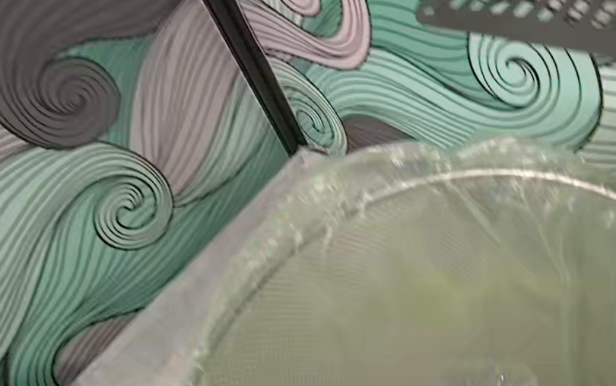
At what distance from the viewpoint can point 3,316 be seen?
0.73m

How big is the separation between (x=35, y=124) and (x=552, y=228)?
639mm

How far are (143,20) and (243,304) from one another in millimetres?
570

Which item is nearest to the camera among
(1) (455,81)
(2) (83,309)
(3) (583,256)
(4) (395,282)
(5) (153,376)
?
(3) (583,256)

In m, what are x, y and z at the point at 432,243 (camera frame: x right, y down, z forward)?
(0.079, 0.029, 0.311)

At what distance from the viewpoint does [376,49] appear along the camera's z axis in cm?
62.3

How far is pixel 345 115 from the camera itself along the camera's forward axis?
29.60 inches

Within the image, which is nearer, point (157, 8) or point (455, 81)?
point (455, 81)

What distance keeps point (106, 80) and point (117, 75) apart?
0.01m

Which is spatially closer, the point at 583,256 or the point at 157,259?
the point at 583,256

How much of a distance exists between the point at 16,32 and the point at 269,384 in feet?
1.83

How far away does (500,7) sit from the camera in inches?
10.79

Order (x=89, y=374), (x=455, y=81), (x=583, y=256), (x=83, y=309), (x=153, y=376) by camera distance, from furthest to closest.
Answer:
(x=83, y=309) > (x=89, y=374) > (x=153, y=376) > (x=455, y=81) > (x=583, y=256)

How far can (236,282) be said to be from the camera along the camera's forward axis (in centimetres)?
29.1

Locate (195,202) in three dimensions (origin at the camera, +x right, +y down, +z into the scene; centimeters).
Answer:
(-16.8, 2.1, 85.8)

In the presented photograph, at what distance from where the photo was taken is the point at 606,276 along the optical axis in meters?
0.26

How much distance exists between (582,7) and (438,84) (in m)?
0.34

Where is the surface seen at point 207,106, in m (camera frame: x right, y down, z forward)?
(-0.139, -0.112, 0.841)

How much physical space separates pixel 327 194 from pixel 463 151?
0.271 feet

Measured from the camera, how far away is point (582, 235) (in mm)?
263

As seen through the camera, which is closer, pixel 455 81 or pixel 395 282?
pixel 395 282

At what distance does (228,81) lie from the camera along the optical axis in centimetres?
85.1

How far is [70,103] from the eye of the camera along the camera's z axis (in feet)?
2.40
